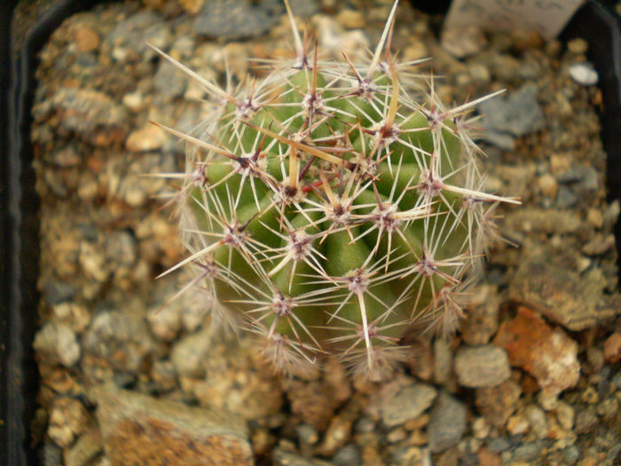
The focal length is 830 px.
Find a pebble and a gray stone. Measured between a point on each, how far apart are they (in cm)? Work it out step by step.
Pebble: at (167, 431), depth ≈ 9.2 cm
Gray stone: at (119, 341), depth ≈ 9.9 cm
Offset across the image ≈ 1.2 cm
Depth offset = 9.9 − 9.2 = 0.7 cm
Total distance = √(offset across the image² + depth offset²) = √(1.2² + 0.7²) = 1.4 cm
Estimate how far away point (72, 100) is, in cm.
10.5
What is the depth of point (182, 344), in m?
0.099
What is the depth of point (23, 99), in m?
0.107
